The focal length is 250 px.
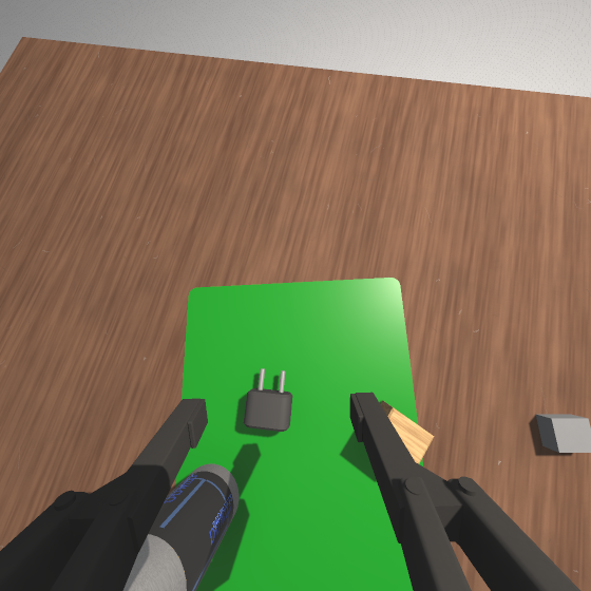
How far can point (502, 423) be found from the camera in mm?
218

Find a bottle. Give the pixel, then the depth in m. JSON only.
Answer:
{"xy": [186, 532], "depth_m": 0.151}

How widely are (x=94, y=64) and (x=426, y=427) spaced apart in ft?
2.009

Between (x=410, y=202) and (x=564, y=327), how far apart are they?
0.183 m

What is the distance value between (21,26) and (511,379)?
9.132ft

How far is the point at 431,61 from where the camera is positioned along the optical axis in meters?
1.196

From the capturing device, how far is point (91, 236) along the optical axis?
29.5 centimetres

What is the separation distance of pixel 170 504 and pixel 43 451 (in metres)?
0.179

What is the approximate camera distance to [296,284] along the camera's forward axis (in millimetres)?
261

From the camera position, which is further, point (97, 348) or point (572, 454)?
point (97, 348)

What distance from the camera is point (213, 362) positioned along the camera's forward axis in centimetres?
25.0

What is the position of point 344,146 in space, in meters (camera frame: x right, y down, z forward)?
(0.057, -0.173, 0.294)

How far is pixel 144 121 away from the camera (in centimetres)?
32.7

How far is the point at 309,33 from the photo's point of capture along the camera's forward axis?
1301mm

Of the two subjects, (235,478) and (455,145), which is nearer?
(235,478)

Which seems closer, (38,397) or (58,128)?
(38,397)

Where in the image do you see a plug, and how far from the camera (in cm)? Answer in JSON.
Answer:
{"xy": [268, 406], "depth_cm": 21.4}

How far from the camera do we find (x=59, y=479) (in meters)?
0.238

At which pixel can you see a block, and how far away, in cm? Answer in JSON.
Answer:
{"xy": [565, 433], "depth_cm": 20.0}

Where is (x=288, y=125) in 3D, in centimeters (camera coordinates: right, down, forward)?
(-0.8, -20.7, 30.7)
